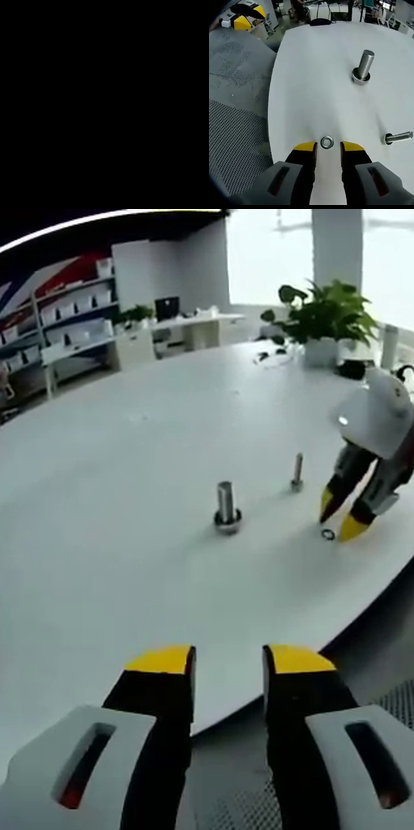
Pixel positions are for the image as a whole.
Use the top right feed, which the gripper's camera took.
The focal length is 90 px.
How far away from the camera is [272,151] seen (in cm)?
13.3

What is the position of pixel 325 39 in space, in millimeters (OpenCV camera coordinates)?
(38, -207, 245)

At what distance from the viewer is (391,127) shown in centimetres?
10.6

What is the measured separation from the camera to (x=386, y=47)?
0.19 meters

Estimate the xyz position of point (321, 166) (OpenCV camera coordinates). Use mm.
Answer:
(11, 96, 110)

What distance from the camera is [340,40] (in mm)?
231

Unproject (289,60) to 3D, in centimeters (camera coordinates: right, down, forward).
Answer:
(-6.2, -11.2, 22.3)

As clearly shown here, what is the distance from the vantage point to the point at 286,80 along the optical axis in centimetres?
19.2

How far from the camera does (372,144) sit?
0.10m

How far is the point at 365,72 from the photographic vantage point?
0.12 meters

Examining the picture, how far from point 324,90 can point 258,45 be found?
0.868ft

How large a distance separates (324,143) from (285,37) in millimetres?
428

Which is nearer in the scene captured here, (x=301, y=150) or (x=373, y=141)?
(x=301, y=150)

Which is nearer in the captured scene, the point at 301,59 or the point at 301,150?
the point at 301,150

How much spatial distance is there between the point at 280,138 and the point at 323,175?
9.2cm

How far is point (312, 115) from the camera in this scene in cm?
14.7

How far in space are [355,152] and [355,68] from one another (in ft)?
0.47

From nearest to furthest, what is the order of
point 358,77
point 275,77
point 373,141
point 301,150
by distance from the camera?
point 301,150 → point 373,141 → point 358,77 → point 275,77

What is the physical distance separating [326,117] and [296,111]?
0.05 metres

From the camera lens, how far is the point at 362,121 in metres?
0.12

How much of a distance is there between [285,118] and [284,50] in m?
0.23

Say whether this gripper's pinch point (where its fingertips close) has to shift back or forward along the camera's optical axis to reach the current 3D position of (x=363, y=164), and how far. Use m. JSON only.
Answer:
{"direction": "back", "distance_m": 0.071}

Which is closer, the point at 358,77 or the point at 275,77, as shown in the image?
the point at 358,77

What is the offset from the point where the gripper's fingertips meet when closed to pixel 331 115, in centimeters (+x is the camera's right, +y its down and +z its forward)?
(0.1, -3.4, 1.6)

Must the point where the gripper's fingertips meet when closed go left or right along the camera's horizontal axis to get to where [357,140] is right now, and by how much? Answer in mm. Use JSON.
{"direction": "right", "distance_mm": 37}

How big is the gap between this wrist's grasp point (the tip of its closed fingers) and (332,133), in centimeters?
0.9

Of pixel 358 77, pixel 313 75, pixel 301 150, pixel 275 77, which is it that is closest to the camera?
pixel 301 150
